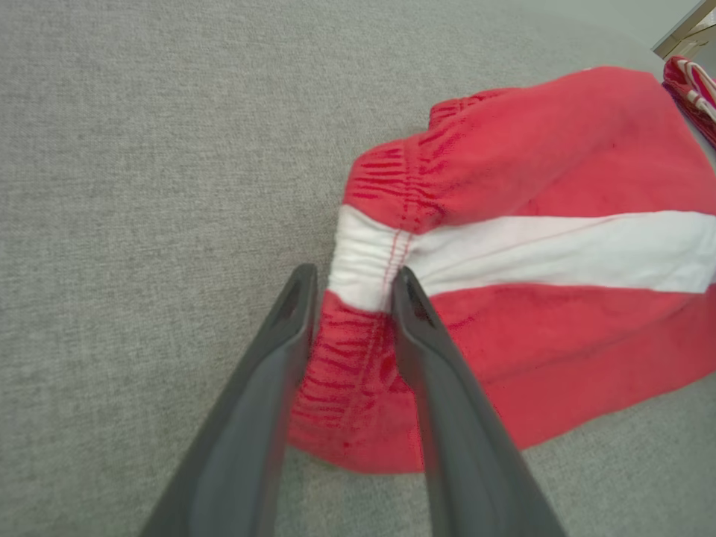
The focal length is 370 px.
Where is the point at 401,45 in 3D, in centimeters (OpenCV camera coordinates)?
(2.8, -14.3, 22.6)

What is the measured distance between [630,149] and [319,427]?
0.574 feet

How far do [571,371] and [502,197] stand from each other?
0.091 meters

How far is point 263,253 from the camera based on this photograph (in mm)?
131

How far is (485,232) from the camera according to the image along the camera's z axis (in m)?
0.121

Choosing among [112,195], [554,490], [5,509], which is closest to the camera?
[5,509]

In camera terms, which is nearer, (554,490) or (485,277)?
(485,277)

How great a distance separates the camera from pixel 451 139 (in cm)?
10.6

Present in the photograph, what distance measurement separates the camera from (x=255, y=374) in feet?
0.229

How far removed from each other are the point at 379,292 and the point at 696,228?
0.158 meters

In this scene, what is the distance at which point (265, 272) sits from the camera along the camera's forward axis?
0.129m

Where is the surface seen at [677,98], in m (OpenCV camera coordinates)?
(0.328, -0.174, 0.366)

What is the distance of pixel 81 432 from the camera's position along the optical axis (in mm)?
93

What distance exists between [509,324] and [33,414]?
144mm

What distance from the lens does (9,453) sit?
8.6cm

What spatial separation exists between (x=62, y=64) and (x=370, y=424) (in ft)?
0.588

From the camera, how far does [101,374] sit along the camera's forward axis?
100mm

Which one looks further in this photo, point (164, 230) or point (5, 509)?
point (164, 230)

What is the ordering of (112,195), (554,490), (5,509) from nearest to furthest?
(5,509)
(112,195)
(554,490)

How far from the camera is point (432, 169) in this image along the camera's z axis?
0.332 ft

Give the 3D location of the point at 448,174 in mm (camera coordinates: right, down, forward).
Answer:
(25, -26, 100)

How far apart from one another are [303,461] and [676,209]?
18.4 cm
